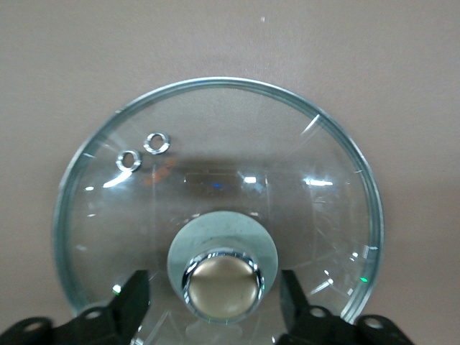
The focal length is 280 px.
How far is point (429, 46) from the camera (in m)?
0.19
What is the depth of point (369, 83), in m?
0.20
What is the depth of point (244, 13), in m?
0.18
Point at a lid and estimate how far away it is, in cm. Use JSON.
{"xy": [232, 159], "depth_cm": 19.8}
